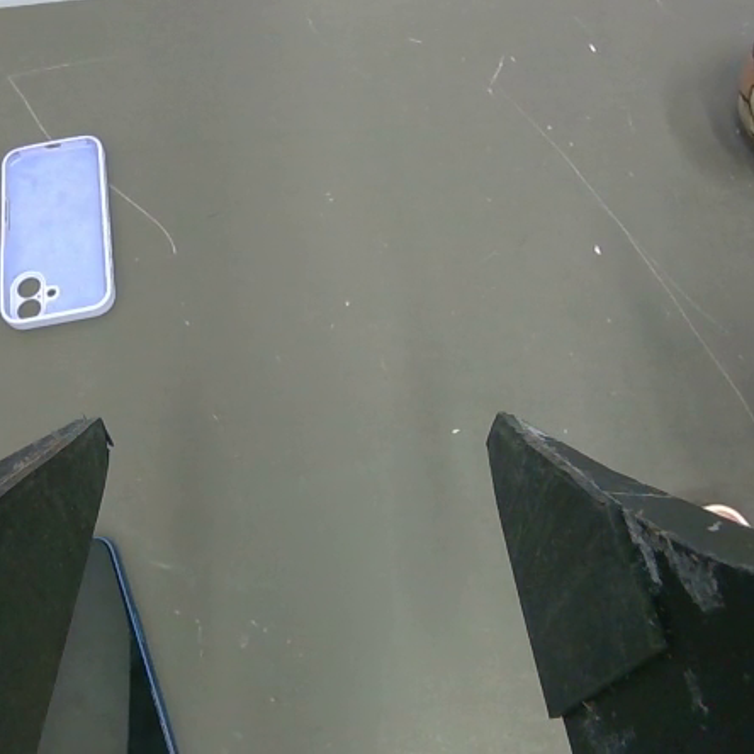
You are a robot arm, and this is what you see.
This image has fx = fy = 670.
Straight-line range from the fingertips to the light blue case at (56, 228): 0.379 m.
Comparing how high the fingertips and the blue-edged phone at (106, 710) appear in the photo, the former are higher.
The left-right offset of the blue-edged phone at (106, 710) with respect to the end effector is 0.095 m to the left.
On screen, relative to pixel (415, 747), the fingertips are higher.
